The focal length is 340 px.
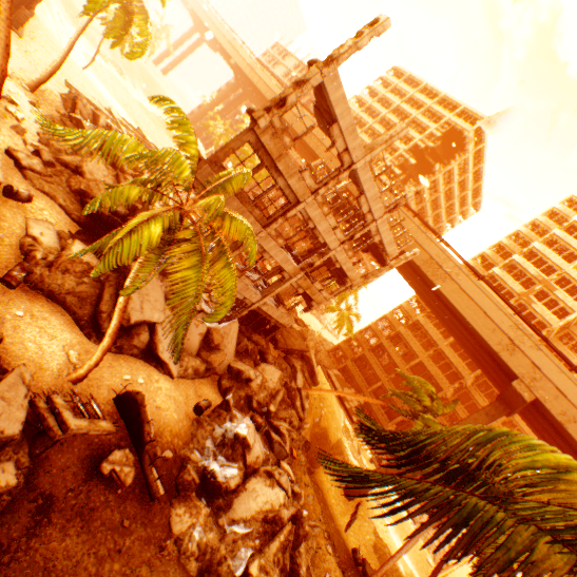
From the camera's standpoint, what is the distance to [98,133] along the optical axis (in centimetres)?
760

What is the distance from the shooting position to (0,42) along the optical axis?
534 inches

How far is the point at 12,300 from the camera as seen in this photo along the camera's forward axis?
445 inches

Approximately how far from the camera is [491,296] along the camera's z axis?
29.0m

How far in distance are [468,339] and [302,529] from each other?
25632 millimetres

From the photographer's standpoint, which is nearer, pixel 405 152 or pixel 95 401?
pixel 95 401

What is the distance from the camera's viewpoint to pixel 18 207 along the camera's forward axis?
13.1m

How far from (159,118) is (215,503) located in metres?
71.6

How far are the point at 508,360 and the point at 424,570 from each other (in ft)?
77.2

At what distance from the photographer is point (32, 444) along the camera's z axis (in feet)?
29.6

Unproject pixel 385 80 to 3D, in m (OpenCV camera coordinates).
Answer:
(19.40, -41.76, 66.90)

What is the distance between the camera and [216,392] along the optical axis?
1827 centimetres

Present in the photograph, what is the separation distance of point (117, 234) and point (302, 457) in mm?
19332

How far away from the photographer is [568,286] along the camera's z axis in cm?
4239

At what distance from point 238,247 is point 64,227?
26.1 feet

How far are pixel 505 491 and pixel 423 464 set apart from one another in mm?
1175

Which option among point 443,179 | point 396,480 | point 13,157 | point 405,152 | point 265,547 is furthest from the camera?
point 443,179

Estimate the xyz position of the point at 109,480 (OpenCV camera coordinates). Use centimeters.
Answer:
(-550, 586, 1041)

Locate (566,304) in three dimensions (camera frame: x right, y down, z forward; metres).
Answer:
(33.81, 1.86, 41.49)

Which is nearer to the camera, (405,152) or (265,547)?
(265,547)

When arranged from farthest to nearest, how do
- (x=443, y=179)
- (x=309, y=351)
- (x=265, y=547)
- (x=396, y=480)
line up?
(x=443, y=179), (x=309, y=351), (x=265, y=547), (x=396, y=480)

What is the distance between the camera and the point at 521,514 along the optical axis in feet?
10.3

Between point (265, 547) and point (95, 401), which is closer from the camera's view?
point (95, 401)
